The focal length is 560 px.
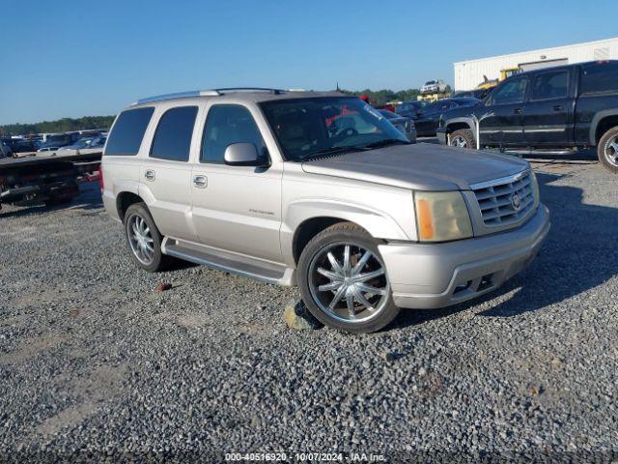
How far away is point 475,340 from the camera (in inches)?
152

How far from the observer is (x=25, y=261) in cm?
749

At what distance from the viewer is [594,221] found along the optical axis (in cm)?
680

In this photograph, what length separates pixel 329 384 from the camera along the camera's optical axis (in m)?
3.45

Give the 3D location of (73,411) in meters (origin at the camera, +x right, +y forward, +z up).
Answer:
(-1.44, 3.42, -1.09)

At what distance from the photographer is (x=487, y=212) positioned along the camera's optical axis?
3859mm

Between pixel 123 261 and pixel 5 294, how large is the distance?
1.35 m

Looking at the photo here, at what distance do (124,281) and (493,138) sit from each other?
836 cm

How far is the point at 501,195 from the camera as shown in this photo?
3988 millimetres

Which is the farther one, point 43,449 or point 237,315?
point 237,315

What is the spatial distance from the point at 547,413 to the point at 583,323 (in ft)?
4.13

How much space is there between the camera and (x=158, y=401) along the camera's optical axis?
135 inches

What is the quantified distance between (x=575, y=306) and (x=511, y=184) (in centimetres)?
108

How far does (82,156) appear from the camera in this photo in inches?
487

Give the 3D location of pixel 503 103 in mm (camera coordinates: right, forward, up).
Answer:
(3942, 11352, 2592)

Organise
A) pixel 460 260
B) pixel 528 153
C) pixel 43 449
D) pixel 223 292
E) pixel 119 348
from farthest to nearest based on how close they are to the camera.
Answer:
pixel 528 153, pixel 223 292, pixel 119 348, pixel 460 260, pixel 43 449

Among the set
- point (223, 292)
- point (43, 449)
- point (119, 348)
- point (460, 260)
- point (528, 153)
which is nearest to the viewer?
point (43, 449)

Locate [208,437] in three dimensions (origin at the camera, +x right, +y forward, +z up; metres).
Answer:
(-0.54, 3.02, -1.11)

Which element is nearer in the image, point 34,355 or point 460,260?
point 460,260

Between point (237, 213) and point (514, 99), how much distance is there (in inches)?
329

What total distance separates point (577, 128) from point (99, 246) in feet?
27.5

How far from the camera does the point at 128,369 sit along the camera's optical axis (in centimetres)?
391

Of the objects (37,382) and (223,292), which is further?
(223,292)
